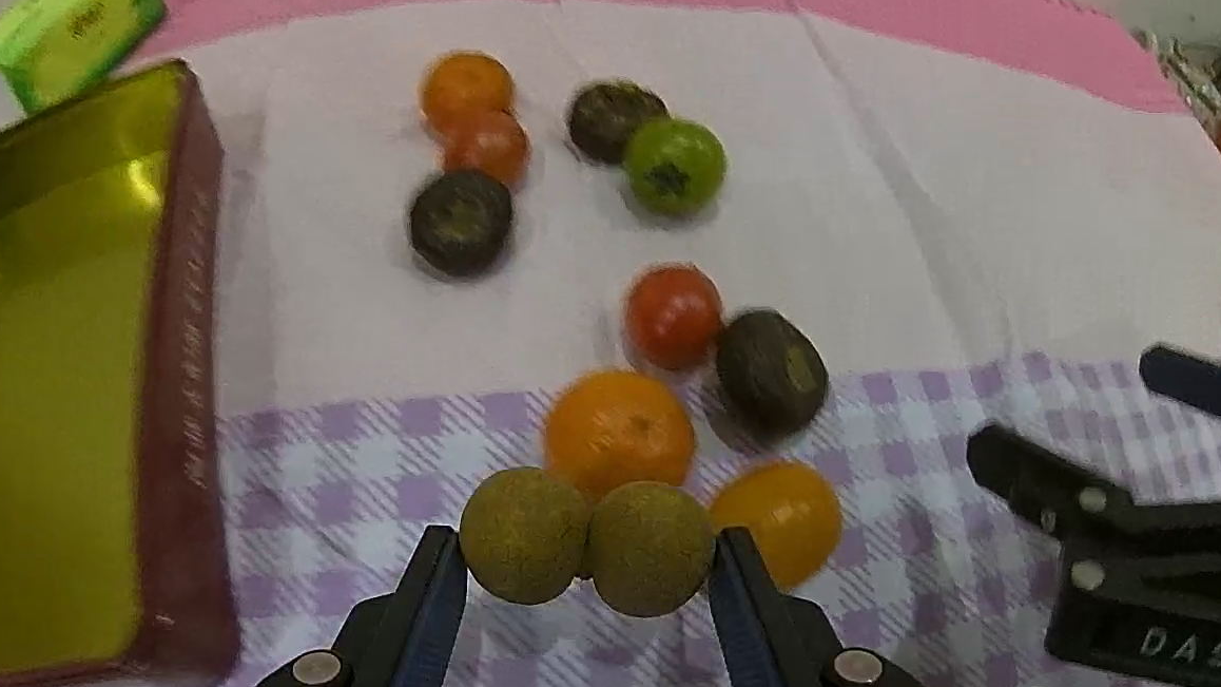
If a robot misplaced the red fruit at (486, 145) onto the red tomato at (674, 316)'s location, which direction in the image fixes it, right or left?
=> left
Is it accurate to tell a viewer of this photo that the dark fruit at (771, 373) sits on the right side of the red fruit at (486, 145)?
=> yes
